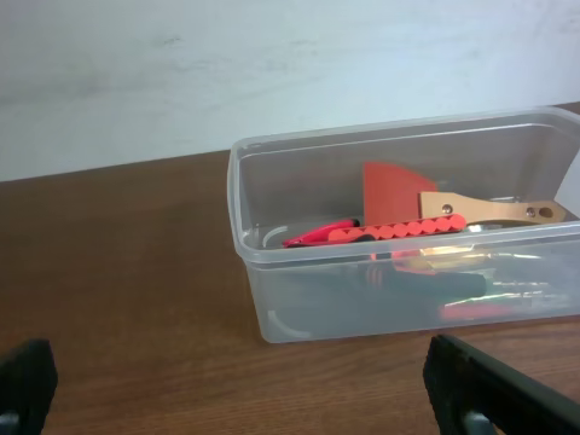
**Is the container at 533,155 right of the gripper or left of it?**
Right.

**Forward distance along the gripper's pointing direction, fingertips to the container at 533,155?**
29.5 cm.

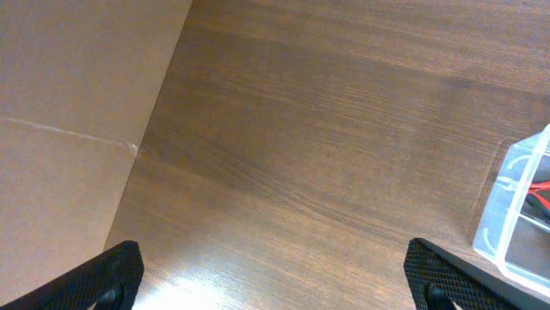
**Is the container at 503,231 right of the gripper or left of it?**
Right.

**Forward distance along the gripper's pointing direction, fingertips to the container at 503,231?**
17.0 cm.

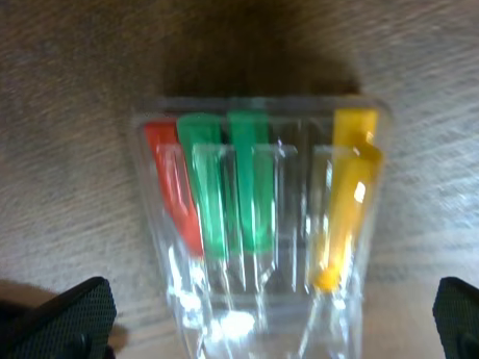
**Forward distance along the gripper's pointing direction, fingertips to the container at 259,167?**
2.9 cm.

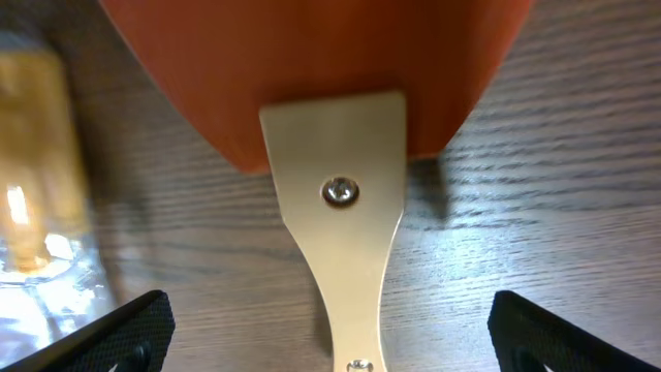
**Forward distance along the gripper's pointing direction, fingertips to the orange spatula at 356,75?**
0.5 cm.

